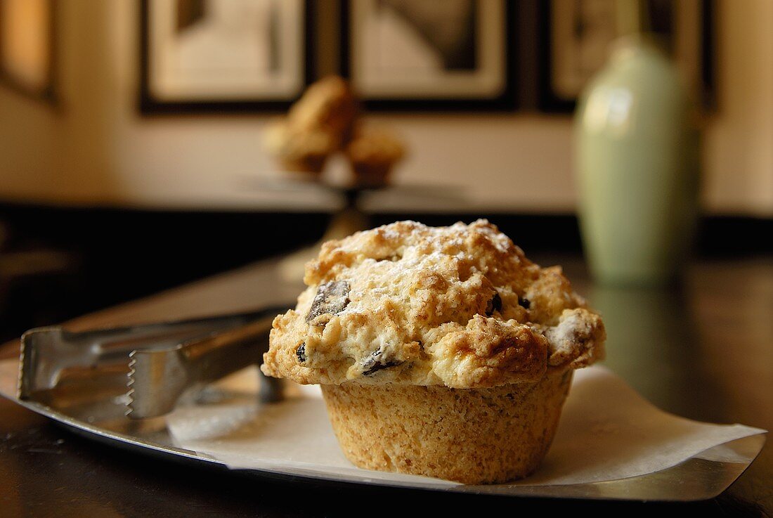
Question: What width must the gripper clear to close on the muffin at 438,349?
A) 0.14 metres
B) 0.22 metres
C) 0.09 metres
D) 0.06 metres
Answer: C)

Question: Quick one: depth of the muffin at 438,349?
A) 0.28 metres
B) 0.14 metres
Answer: A)

